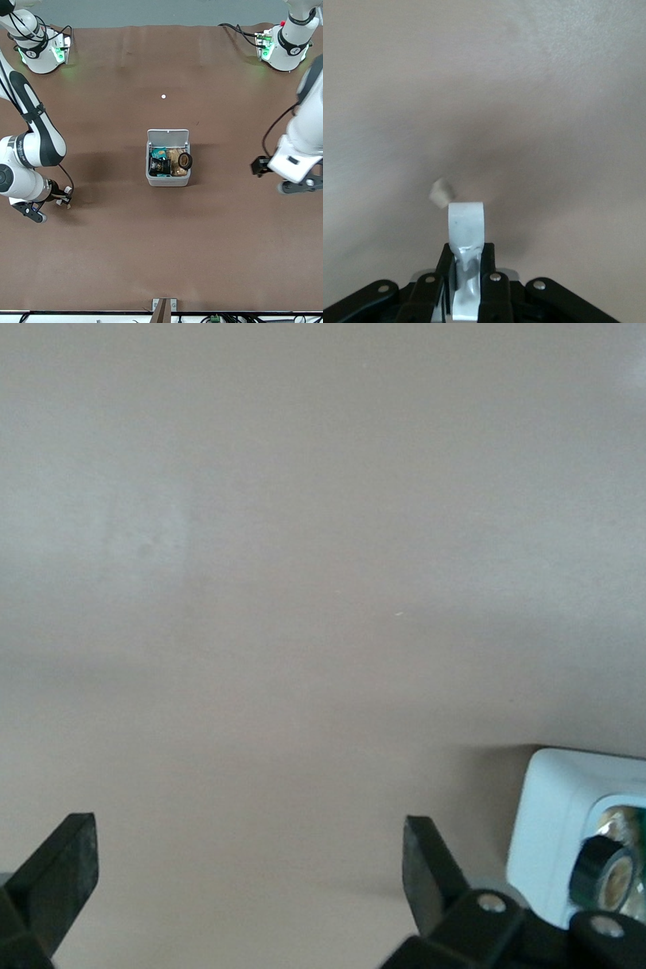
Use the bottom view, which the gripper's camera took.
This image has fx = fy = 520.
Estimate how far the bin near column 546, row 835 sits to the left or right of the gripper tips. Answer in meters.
right: 0.219
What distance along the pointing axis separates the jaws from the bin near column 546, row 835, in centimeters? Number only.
23.7
